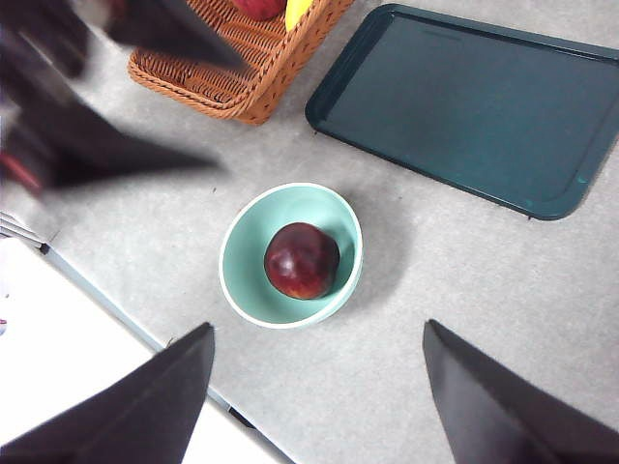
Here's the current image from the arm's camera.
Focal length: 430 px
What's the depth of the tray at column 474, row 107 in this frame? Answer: Around 390 millimetres.
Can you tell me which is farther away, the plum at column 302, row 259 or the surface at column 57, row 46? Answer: The plum at column 302, row 259.
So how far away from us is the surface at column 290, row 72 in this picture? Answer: Around 463 millimetres.
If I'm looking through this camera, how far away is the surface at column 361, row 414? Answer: Around 328 millimetres.
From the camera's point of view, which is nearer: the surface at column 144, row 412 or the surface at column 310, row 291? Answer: The surface at column 144, row 412.
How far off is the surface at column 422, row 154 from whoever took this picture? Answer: Around 389 millimetres.
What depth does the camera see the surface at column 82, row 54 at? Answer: Around 216 millimetres.
